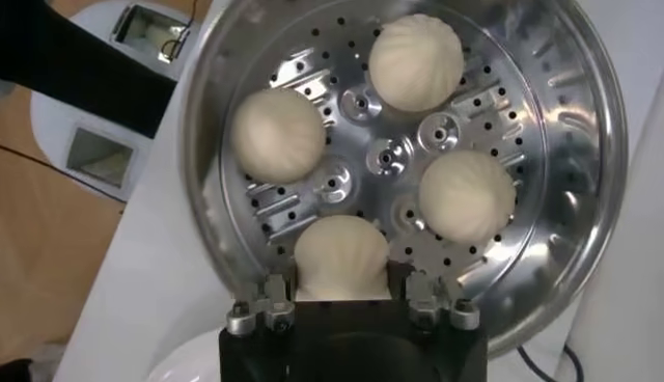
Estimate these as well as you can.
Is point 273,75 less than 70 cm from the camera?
Yes
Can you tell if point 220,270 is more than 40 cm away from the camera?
No
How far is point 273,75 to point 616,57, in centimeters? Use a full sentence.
The Euclidean distance from point 273,75 to point 616,57 measures 46.5 cm.
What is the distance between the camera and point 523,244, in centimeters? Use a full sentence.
The camera sees point 523,244 at a depth of 28.7 cm.
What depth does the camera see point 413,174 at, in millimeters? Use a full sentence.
In camera coordinates, point 413,174 has a depth of 292 mm.
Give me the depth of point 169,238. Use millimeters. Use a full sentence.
From the viewpoint of this photo, point 169,238 is 435 mm away.
